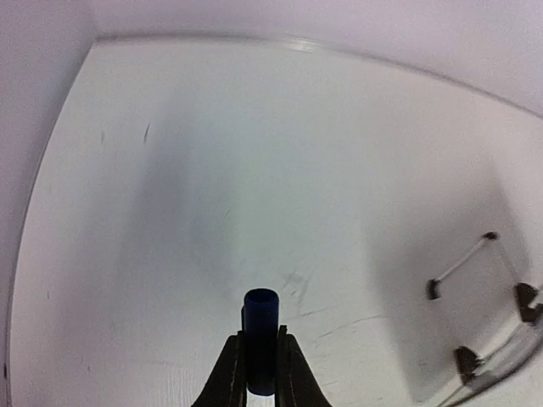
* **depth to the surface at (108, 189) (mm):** 321
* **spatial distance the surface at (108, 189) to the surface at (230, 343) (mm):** 304
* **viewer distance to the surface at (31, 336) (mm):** 246
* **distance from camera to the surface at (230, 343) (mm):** 84
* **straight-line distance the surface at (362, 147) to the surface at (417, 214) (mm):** 114
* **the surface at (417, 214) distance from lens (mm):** 340
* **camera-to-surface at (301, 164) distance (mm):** 354
